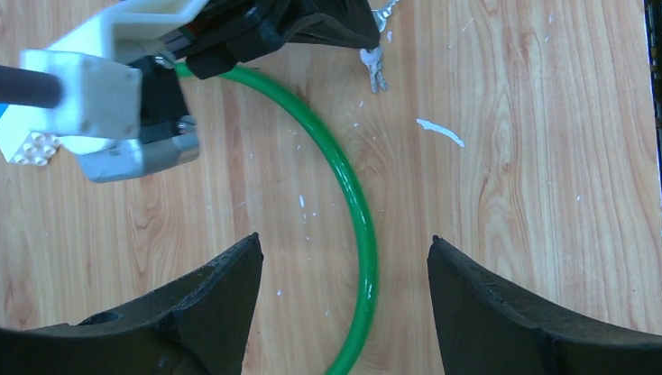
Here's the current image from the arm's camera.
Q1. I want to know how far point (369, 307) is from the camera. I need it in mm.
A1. about 249 mm

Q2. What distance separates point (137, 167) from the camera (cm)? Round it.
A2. about 12 cm

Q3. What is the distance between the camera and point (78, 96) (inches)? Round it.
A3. about 4 in

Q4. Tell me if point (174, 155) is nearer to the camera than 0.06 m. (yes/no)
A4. no

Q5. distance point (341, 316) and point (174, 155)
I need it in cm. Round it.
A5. about 18 cm

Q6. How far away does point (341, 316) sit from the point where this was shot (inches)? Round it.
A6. about 11 in

